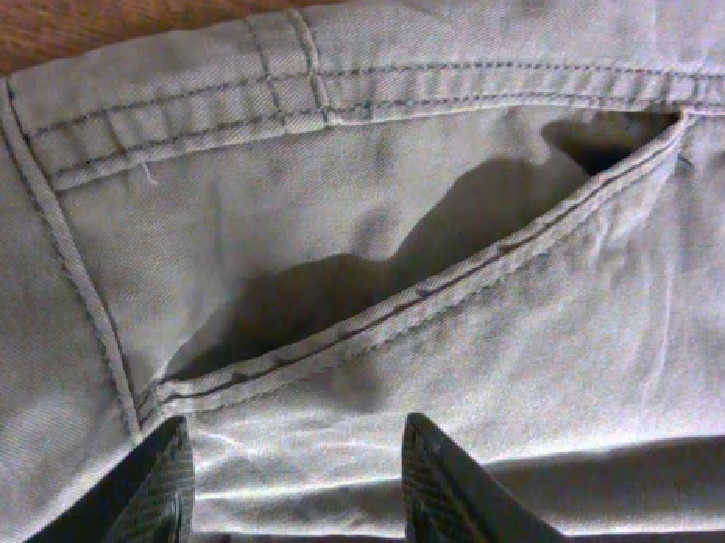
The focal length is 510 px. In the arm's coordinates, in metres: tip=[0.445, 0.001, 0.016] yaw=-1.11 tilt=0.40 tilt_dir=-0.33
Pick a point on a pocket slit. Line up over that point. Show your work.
Pocket slit: at (426, 294)
Spot straight below the gripper: (278, 411)
Gap right in the image: about 0.030 m
Gap up in the image: about 0.025 m
Image right, in the arm's axes = (cos(yaw), sin(yaw)) = (cos(-1.11), sin(-1.11)) = (0.445, -0.896)
Image up, in the arm's axes = (-sin(yaw), cos(yaw)) = (0.896, 0.445)
Move = gap right * image right + gap up * image up = 0.030 * (0.445, -0.896) + 0.025 * (0.896, 0.445) = (0.036, -0.016) m
Target = tip + move = (0.445, 0.001) + (0.036, -0.016) = (0.481, -0.015) m
Distance to move = sqrt(0.036^2 + (-0.016)^2) = 0.039 m
Lined up before the move (within 0.02 m)? 0.039 >= 0.02, so no
